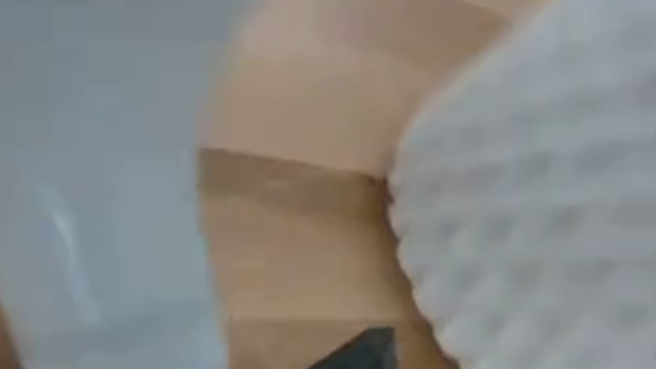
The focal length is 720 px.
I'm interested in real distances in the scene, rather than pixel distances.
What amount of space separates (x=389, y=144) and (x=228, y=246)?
2.70 inches

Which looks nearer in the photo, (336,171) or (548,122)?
(548,122)

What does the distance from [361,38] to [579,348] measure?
0.124 m

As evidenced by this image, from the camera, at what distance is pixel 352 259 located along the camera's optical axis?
188 mm

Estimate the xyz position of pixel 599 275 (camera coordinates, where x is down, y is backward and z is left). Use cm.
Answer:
(1.9, -14.5, -5.8)

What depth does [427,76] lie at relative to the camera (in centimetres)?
24.4

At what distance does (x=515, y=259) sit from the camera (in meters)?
0.161

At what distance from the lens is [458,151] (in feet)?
0.566

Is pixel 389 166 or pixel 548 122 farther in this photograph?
pixel 389 166

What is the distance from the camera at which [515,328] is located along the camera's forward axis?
0.543 ft

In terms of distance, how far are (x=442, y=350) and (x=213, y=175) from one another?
73 millimetres

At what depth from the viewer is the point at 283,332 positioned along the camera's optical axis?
0.548 ft

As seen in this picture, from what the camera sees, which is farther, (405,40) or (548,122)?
(405,40)

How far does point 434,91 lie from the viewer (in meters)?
0.242

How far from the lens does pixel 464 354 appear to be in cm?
17.9

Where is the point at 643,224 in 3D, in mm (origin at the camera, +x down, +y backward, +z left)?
(8, -135, -63)

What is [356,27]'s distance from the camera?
0.774ft

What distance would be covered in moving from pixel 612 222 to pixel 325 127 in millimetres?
91

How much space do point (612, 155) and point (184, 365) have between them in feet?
0.296

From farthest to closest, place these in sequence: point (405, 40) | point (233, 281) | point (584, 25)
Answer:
point (405, 40) → point (233, 281) → point (584, 25)

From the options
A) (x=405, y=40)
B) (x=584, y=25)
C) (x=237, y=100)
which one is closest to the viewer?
(x=584, y=25)

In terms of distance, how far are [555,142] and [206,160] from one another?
3.25 inches

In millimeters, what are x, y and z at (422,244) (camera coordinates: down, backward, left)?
(16, -184, -25)
